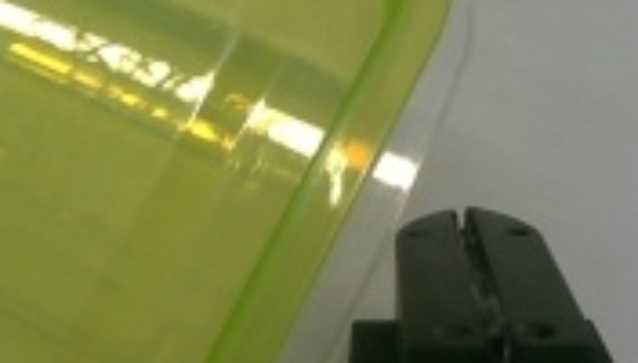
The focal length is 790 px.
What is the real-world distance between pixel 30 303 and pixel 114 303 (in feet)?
0.053

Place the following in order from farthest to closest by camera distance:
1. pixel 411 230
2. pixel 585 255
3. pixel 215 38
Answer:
1. pixel 215 38
2. pixel 585 255
3. pixel 411 230

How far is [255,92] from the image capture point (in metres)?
0.166

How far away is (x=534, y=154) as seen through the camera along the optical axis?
0.150m

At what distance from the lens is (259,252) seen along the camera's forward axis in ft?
0.497

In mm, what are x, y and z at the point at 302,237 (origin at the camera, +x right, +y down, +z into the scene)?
(-3, 11, 151)

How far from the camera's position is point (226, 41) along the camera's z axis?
0.556 ft

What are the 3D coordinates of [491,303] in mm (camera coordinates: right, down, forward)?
(19, 14, 86)

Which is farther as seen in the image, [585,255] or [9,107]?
[9,107]

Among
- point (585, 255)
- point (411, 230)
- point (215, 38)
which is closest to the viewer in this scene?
point (411, 230)

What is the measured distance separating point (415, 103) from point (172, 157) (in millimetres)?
50

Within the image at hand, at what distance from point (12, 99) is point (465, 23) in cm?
9.5

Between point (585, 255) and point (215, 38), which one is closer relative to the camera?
point (585, 255)

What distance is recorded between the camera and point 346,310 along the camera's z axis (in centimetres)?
14.4

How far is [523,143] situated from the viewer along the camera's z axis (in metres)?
0.151

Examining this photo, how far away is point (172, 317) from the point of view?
14.9cm

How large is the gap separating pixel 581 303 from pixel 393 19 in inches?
2.72

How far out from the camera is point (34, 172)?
0.543 feet

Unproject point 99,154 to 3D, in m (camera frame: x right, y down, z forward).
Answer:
(-0.044, -0.005, 0.165)

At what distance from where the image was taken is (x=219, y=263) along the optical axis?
0.499 feet

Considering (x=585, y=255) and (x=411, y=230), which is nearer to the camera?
(x=411, y=230)

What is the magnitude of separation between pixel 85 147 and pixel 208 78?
1.13 inches
